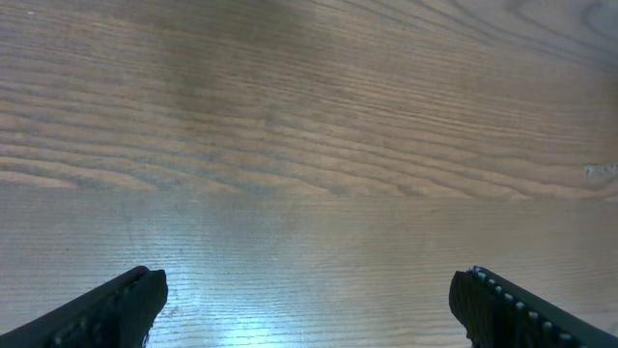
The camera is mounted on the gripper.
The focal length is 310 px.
How far would I have to move to get from pixel x=4, y=78 to pixel x=49, y=52 in a straight line?
(A) 3.7 cm
(B) 2.0 cm
Answer:
A
How far would I have to move to get from pixel x=312, y=121 to pixel x=189, y=97 in a straight line?
(A) 5.7 cm
(B) 11.6 cm
Answer:
B
How far would I have to move to get from pixel x=213, y=241 to pixel x=362, y=317 in a straight line?
(A) 27.7 cm
(B) 17.7 cm
(C) 7.2 cm
(D) 11.3 cm
Answer:
B
Give the depth of pixel x=312, y=121 relative to the camera.
(A) 16.7 cm
(B) 31.5 cm
Answer:
B
How far off is pixel x=45, y=61 from whoever took this picture?
(A) 46.6 cm
(B) 24.7 cm
Answer:
B
How far away does pixel x=4, y=78 sit from the point where this was shot?
(A) 7.8 cm
(B) 13.7 cm
(C) 23.9 cm
Answer:
C
Tell me how far into the scene pixel x=189, y=97 sits, measured from the camera.
(A) 278.8 cm
(B) 28.0 cm
(C) 60.2 cm
(D) 129.5 cm
Answer:
B
